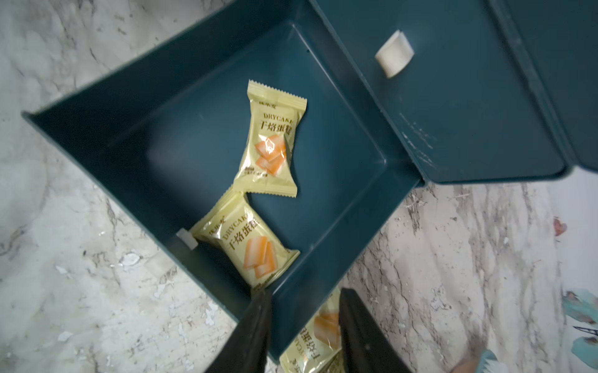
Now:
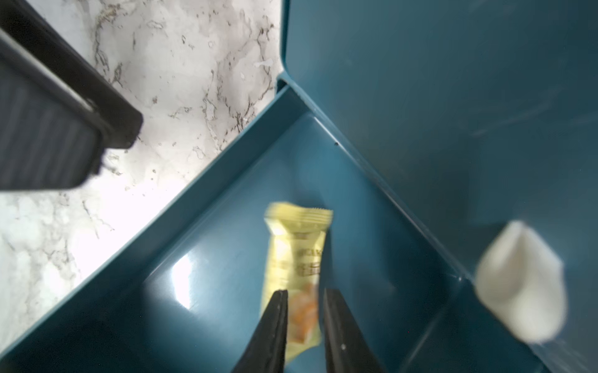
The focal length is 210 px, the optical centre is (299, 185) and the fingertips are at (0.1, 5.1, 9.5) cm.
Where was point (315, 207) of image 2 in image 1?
[291, 93]
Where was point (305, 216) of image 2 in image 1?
[282, 98]
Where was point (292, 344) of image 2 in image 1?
[263, 171]
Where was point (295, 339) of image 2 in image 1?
[266, 170]
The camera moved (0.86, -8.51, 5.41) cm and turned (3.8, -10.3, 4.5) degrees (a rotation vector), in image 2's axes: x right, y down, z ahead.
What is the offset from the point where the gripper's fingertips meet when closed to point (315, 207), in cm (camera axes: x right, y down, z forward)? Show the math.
In image 1: (291, 93)
Lens distortion: small, but non-square pixels can throw off triangulation
Estimated depth ≈ 16.0 cm
Right of the camera ≈ 1.2 cm
Down from the camera ≈ 1.5 cm
Offset = (right, down, depth) - fingertips = (1.2, 1.5, 16.0) - (0.1, 5.1, 9.5) = (1.1, -3.6, 6.5) cm
Between the fingers? no
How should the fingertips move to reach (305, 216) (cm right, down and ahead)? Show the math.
In image 1: (282, 98)
Lens distortion: small, but non-square pixels can throw off triangulation
Estimated depth ≈ 13.7 cm
Right of the camera = (x - centre x) · depth / focal length = (305 - 299) · 13.7 / 210 = 0.4 cm
Down from the camera = (y - centre y) · depth / focal length = (216 - 185) · 13.7 / 210 = 2.0 cm
Offset = (right, down, depth) - fingertips = (0.4, 2.0, 13.7) - (0.1, 5.1, 9.5) = (0.3, -3.1, 4.2) cm
Between the fingers? no
